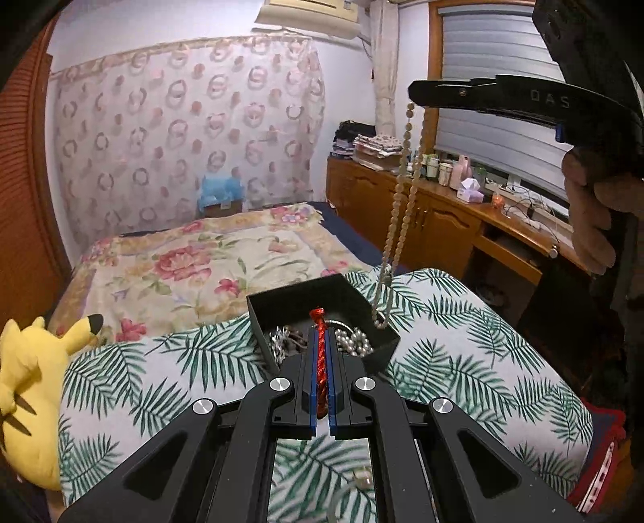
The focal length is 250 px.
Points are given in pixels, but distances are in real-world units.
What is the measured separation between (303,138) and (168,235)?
1387 millimetres

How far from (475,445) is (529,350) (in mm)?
393

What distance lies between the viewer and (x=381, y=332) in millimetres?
268

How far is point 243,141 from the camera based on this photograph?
5.593ft

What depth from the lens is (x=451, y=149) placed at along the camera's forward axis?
1.515 meters

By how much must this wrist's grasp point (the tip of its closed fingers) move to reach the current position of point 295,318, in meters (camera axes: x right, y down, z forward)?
(-0.035, 0.024, 0.194)

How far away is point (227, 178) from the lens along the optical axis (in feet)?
5.890

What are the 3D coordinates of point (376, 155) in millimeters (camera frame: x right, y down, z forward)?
(388, -847, 1598)

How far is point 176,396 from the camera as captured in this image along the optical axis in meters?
0.214

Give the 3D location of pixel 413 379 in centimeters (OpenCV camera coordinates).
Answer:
(10.9, 12.6, 26.2)

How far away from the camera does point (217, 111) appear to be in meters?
1.472

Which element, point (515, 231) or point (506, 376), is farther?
point (515, 231)

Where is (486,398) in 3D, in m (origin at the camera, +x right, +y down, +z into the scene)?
(0.208, 0.157, 0.231)

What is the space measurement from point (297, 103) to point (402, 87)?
0.908 m

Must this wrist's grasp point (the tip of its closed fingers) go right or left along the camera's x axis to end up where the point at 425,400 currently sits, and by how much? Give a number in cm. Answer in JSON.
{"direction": "right", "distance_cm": 11.8}

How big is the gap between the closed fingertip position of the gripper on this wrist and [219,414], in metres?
0.074

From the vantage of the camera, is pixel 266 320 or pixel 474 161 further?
pixel 474 161

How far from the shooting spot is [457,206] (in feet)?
3.840

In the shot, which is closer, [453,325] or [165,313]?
[453,325]

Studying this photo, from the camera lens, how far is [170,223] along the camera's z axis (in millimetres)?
1723

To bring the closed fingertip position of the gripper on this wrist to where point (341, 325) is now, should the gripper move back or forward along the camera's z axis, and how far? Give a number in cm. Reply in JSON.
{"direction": "forward", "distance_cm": 18.1}

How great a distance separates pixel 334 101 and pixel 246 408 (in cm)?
236.7

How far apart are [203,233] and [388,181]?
121.9cm

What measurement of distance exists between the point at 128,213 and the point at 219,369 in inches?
77.44

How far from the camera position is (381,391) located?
74mm

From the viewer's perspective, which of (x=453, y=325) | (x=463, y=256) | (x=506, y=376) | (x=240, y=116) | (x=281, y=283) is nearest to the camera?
(x=506, y=376)

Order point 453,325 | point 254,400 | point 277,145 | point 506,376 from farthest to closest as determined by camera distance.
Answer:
point 277,145
point 453,325
point 506,376
point 254,400
